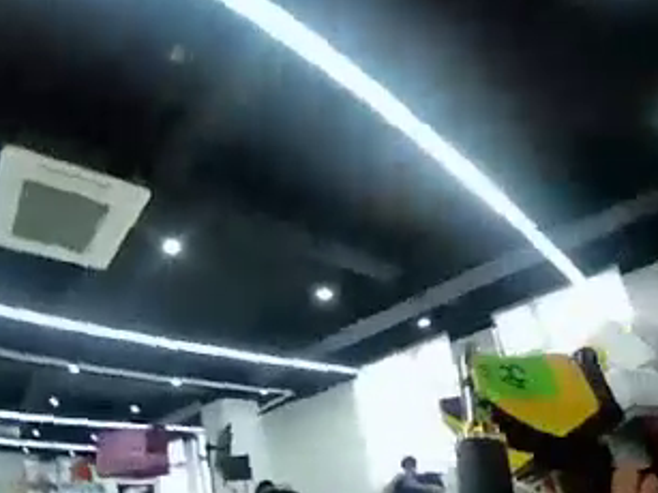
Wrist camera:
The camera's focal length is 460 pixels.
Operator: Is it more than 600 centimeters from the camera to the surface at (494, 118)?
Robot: nope
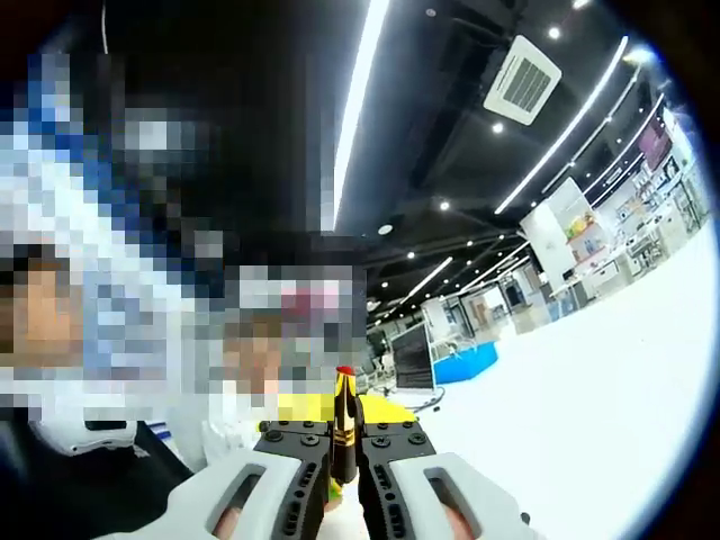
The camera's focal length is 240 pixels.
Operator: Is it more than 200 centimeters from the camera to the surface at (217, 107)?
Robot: nope
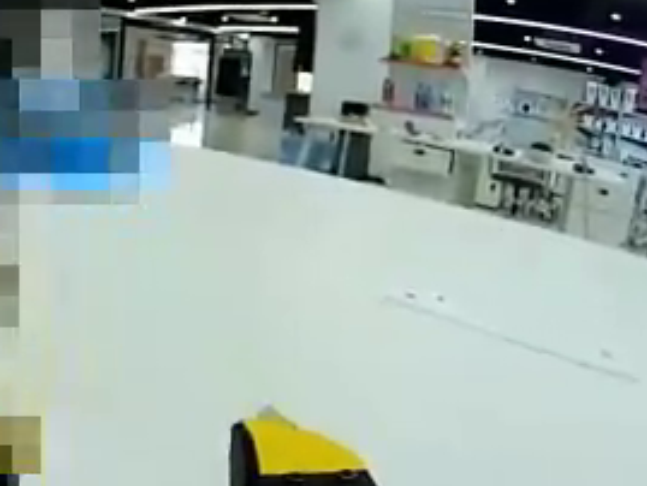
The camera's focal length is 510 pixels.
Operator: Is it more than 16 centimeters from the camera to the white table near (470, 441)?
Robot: yep
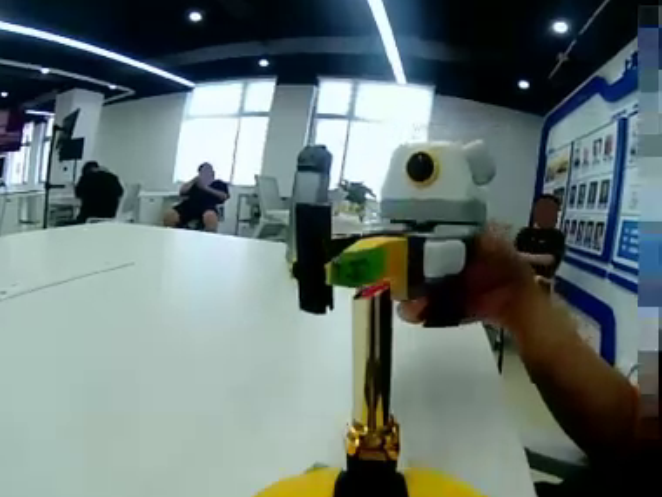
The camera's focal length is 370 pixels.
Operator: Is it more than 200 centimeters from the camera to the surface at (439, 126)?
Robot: yep
